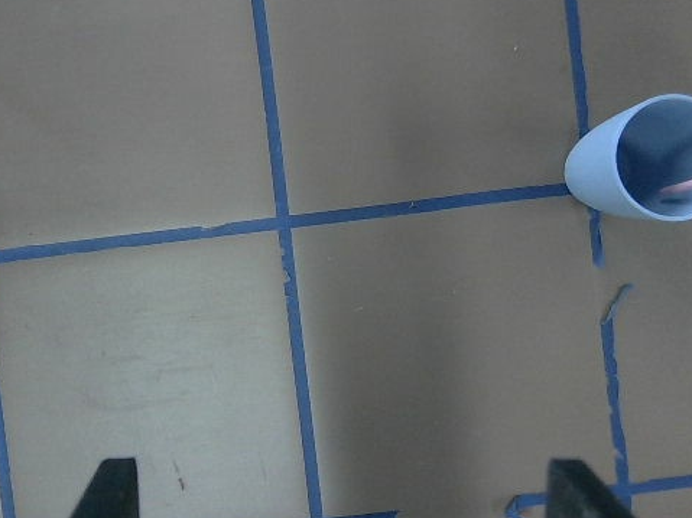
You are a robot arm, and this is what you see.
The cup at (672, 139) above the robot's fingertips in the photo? yes
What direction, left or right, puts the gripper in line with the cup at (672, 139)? right
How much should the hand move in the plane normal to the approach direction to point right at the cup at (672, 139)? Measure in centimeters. right by 25.4; up by 8.9
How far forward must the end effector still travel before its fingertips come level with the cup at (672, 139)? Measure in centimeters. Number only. 31.8
